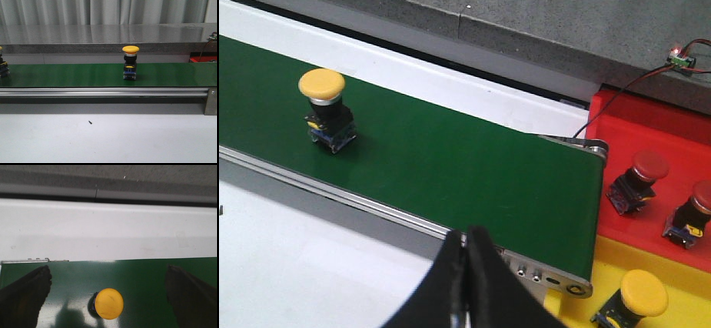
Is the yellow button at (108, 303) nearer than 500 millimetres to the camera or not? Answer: yes
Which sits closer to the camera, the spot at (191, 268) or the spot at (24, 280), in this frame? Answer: Looks like the spot at (24, 280).
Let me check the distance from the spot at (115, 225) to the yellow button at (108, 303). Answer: I get 246 millimetres.
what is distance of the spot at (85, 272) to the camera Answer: It's roughly 291 millimetres from the lens.
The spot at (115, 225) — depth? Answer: Looks like 415 millimetres.
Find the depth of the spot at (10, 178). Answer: Estimated at 327 millimetres.
